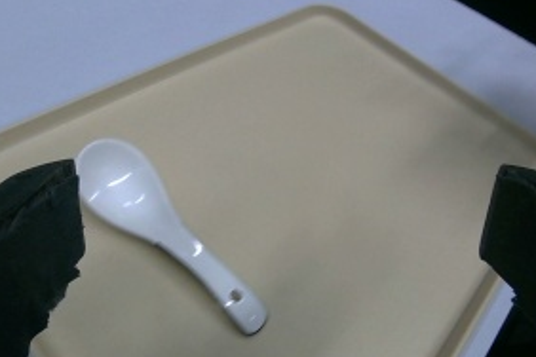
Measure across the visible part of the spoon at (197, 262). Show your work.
True size: about 13.7 cm
Edges: (84, 149), (261, 326)
Apparent size = sqrt((261 - 84)^2 + (326 - 149)^2) = 250 px
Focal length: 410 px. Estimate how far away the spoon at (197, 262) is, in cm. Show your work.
Depth = focal length * true size / apparent size = 410 * 13.7 / 250 = 22.5 cm
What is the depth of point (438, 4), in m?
0.499
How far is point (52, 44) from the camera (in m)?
0.322
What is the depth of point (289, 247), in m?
0.247
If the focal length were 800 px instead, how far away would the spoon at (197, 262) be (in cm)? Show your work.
Depth = focal length * true size / apparent size = 800 * 13.7 / 250 = 43.8 cm
